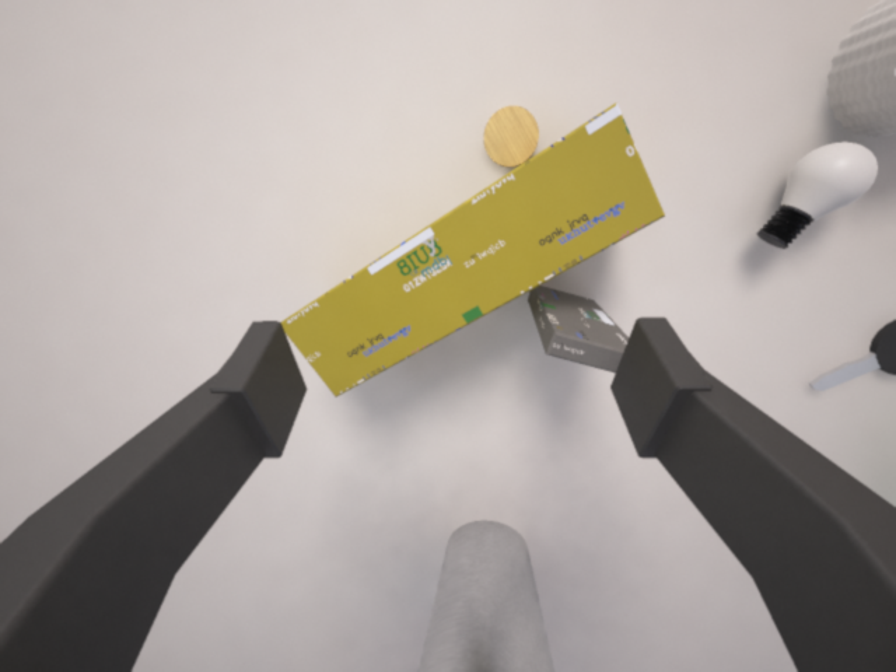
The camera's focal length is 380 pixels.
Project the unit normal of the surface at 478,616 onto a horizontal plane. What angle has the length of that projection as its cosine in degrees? 6
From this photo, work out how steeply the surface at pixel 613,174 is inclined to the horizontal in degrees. 0
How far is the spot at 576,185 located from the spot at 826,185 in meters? 0.094
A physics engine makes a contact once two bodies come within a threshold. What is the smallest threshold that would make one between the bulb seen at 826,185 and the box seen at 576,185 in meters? 0.051
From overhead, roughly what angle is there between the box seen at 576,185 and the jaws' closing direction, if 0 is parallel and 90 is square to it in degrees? 31
